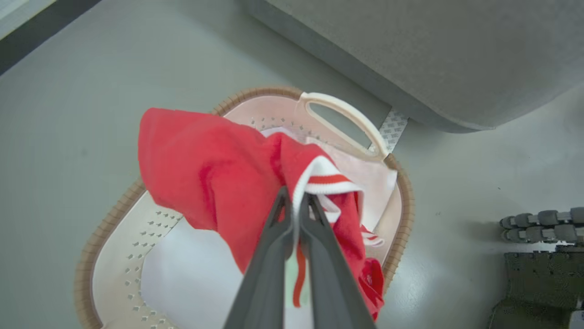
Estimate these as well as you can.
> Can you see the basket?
yes
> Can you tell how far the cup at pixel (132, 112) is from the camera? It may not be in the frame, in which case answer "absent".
absent
